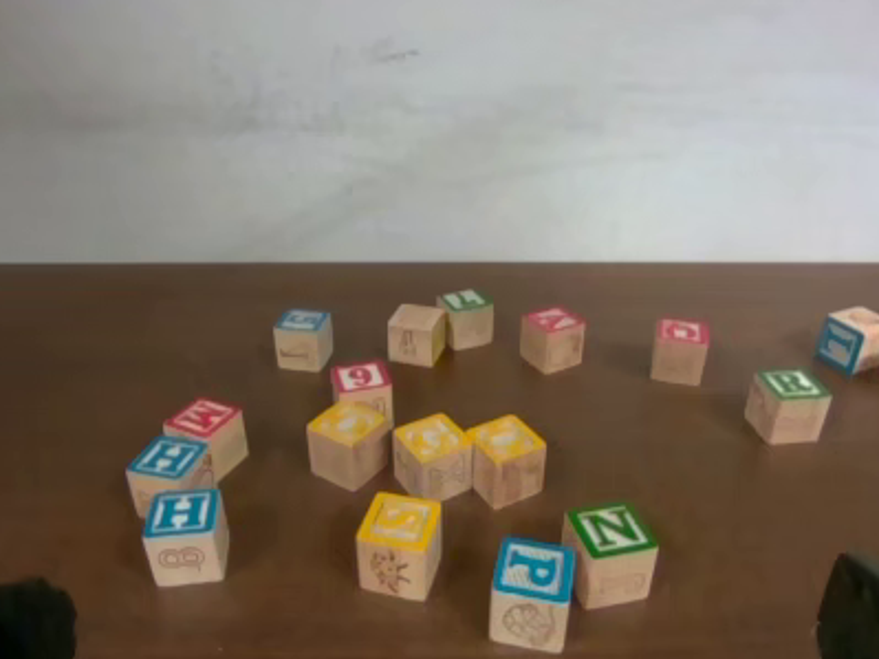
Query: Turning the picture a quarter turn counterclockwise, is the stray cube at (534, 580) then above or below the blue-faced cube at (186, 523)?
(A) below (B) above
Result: B
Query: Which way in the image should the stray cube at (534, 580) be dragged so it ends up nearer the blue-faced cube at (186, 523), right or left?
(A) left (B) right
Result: A
